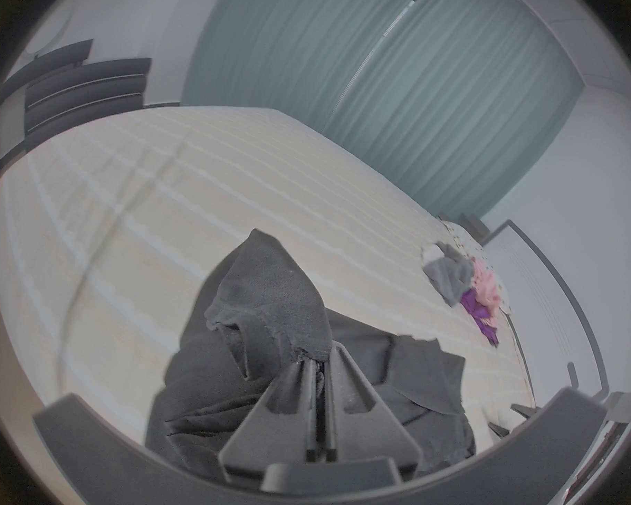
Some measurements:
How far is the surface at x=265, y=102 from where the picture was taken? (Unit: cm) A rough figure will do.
125 cm

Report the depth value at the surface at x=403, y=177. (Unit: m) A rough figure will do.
1.37 m

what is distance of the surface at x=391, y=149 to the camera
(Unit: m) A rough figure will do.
1.26 m

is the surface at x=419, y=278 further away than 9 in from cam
yep

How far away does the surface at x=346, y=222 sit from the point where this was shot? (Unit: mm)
403 mm

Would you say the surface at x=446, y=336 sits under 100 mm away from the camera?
nope

